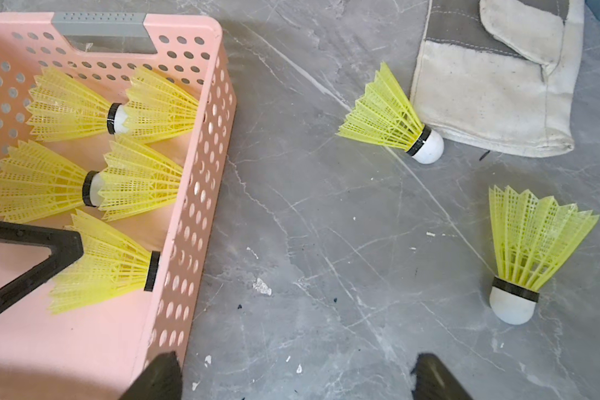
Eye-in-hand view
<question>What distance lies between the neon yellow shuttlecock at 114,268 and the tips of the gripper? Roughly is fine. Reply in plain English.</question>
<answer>Around 21 cm to the neon yellow shuttlecock at 114,268.</answer>
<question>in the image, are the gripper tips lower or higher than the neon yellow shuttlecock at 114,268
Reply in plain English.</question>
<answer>In the image, the gripper tips appear lower than the neon yellow shuttlecock at 114,268.</answer>
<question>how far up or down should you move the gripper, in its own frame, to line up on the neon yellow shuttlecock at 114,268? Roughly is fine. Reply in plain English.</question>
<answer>The up/down offset of the neon yellow shuttlecock at 114,268 from the tool axis, in the end effector's frame, is 9 cm down.</answer>
